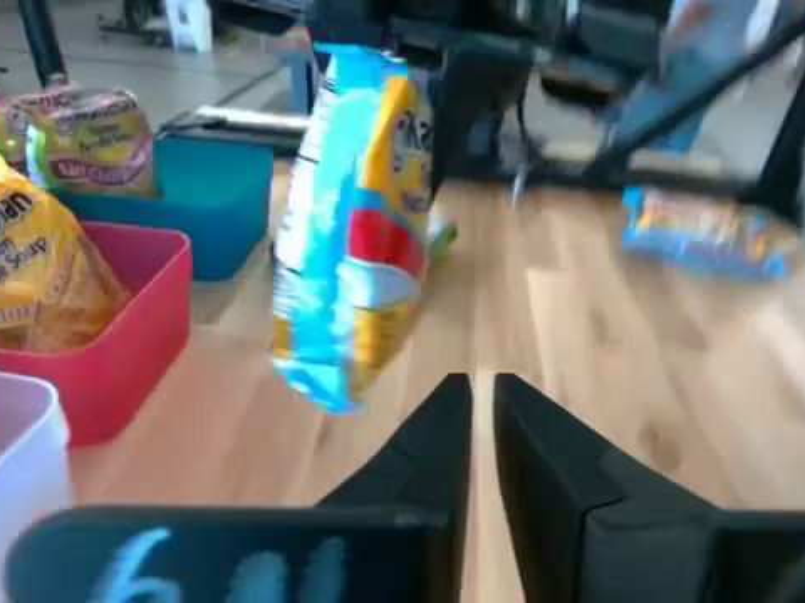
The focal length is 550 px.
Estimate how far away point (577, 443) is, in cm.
7.5
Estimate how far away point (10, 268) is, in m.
0.29
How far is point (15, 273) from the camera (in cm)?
28.9
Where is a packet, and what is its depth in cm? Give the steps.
Pixel: (700, 233)
Edges: (629, 221), (775, 248)
Span in pixels = sqrt((775 - 629)**2 + (248 - 221)**2) = 148 px
Actual span ~ 13.3 cm
Distance = focal length * actual span / span in pixels = 550 * 13.3 / 148 = 49.4 cm
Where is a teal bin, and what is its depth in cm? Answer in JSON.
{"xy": [212, 173], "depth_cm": 47.9}
